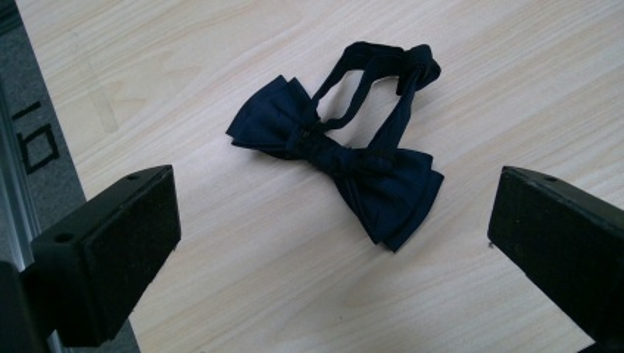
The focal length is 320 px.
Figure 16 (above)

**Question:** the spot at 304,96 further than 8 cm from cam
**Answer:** Yes.

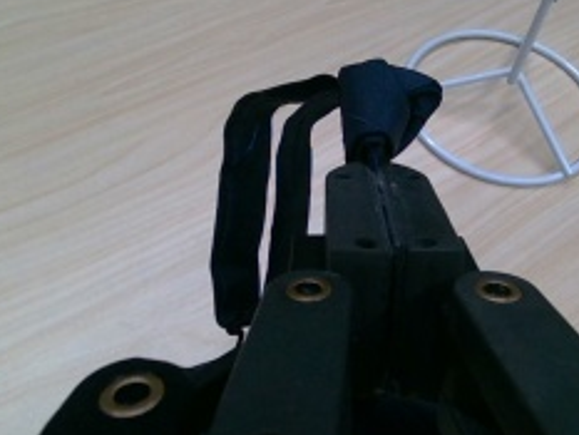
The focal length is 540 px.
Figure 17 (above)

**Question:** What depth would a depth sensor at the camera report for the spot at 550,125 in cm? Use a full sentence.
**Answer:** The estimated depth of the spot at 550,125 from the camera is 32.3 cm.

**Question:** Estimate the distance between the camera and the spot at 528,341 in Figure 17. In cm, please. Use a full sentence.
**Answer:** Looking through the camera, the spot at 528,341 in Figure 17 is about 6.4 cm away.

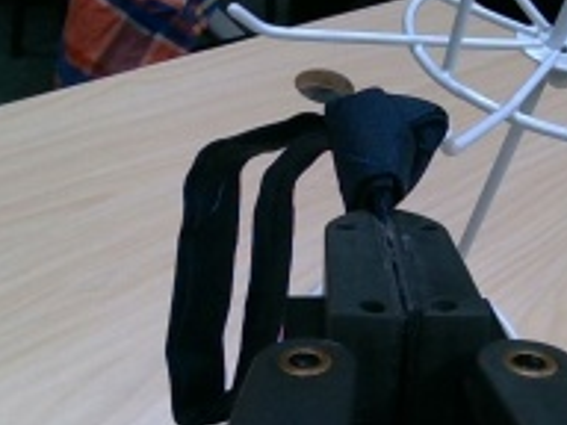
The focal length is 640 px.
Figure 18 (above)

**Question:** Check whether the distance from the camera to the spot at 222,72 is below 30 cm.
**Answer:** No.

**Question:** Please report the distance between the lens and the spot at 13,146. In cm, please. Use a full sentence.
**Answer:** The depth at the spot at 13,146 is 44.6 cm.

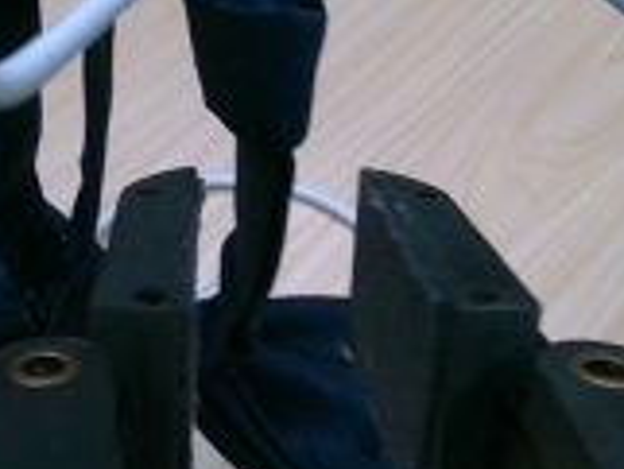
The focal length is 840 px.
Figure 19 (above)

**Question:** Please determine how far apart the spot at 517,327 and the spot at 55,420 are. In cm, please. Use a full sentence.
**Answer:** As the crow flies, the spot at 517,327 to the spot at 55,420 is 4.4 cm.

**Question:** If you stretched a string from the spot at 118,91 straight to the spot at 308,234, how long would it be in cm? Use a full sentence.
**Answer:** From the spot at 118,91 to the spot at 308,234 it is 10.9 cm.

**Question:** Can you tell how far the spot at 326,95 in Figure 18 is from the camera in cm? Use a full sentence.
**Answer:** The estimated depth of the spot at 326,95 in Figure 18 from the camera is 53.0 cm.

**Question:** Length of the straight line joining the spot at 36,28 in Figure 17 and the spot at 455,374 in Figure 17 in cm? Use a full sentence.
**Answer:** The estimated distance from the spot at 455,374 in Figure 17 to the spot at 36,28 in Figure 17 is 40.0 cm.

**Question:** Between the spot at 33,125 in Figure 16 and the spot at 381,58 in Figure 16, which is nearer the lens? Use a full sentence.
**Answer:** Depth-wise, of the spot at 381,58 in Figure 16 and the spot at 33,125 in Figure 16, the nearer is the spot at 381,58 in Figure 16.

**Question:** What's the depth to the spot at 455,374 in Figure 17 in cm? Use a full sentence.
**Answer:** From the lens, the spot at 455,374 in Figure 17 is about 8.0 cm away.

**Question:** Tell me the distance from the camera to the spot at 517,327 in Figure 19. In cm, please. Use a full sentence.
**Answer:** The depth of the spot at 517,327 in Figure 19 is 8.2 cm.

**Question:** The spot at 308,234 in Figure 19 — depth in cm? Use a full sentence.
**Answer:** The range from the camera to the spot at 308,234 in Figure 19 is 33.2 cm.

